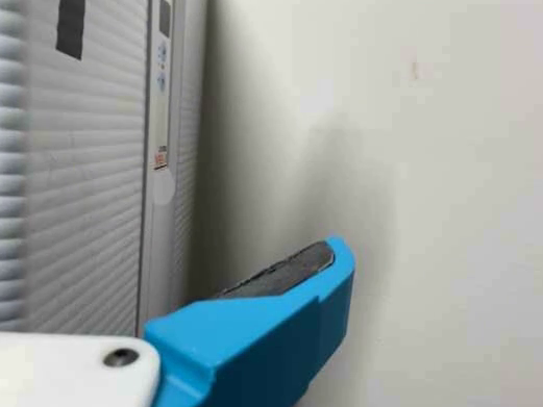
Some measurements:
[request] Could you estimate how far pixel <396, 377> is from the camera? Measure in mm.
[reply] 385 mm
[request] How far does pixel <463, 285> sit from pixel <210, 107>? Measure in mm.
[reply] 245 mm
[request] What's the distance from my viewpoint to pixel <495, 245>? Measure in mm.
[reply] 360 mm
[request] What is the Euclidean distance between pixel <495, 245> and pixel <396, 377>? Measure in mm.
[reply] 131 mm
